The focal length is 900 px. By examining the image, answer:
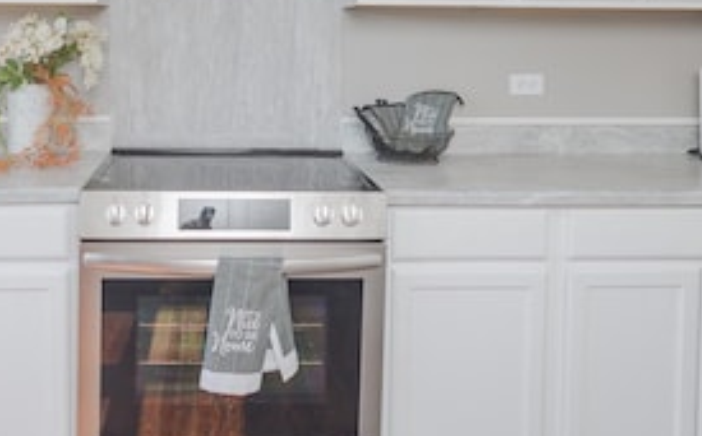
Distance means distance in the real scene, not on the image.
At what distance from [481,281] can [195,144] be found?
1.04 metres

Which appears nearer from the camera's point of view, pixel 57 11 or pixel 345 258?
pixel 345 258

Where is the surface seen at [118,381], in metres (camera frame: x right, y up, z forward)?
(-0.61, -0.42, 2.35)

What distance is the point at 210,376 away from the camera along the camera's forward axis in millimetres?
2290

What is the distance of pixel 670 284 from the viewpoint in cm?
266

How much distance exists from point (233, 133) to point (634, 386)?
1397 millimetres

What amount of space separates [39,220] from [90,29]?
685 millimetres

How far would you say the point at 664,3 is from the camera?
9.52 feet

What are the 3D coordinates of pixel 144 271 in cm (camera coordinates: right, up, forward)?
(-53, -14, 229)

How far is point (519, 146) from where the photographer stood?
3.22 metres

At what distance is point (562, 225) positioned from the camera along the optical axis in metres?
2.59

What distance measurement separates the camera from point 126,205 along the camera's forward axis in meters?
2.27

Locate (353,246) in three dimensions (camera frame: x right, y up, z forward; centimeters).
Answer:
(0, -7, 240)

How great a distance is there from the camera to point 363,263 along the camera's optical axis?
2.40m

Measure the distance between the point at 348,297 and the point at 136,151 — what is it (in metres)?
0.96

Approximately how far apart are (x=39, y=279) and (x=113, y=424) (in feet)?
1.39

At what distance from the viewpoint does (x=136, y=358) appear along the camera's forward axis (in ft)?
7.69

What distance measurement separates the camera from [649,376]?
8.86ft

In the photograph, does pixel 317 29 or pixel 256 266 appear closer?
pixel 256 266

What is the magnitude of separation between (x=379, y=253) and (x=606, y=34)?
135cm

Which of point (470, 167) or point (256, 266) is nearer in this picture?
point (256, 266)
